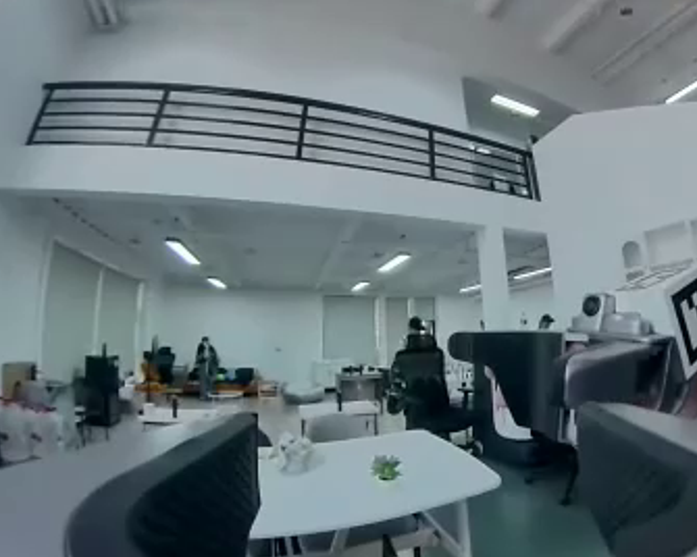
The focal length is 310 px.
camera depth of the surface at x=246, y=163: 2.9 meters.
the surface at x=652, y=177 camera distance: 1.9 meters.
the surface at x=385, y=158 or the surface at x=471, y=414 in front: The surface at x=471, y=414.
